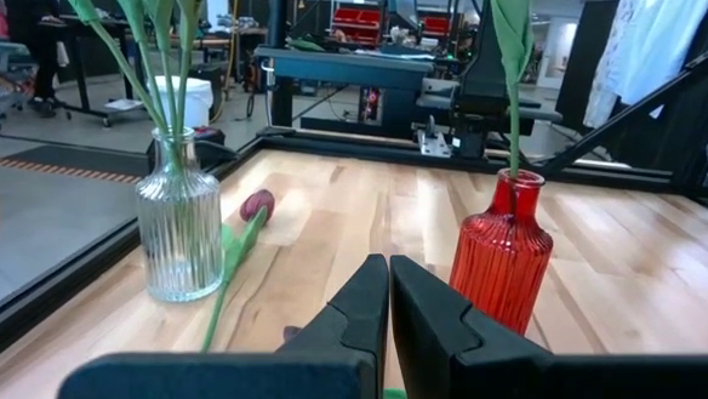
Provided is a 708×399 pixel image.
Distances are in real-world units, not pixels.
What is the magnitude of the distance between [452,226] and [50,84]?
5.027 metres

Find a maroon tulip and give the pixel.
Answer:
(257, 205)

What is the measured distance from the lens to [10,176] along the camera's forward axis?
2.579 m

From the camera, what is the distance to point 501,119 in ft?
2.123

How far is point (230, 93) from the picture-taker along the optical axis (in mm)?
5260

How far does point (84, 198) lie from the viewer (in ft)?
7.801

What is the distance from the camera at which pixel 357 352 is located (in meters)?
0.057

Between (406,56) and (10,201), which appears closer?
(406,56)

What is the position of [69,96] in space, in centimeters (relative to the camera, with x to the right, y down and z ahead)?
(-323.9, -117.3, 442.5)

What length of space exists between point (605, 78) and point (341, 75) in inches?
178.74

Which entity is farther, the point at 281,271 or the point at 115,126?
the point at 115,126

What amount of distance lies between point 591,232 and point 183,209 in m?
0.470

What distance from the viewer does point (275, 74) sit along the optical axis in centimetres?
104.2

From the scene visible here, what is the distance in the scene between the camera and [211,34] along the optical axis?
4919mm

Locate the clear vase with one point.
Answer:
(181, 228)

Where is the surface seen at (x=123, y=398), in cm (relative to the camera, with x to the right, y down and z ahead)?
(-2.1, 1.8, 3.5)

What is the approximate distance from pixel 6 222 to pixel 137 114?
2.555 metres

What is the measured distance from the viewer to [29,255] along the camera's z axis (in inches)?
70.14

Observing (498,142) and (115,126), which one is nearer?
(498,142)
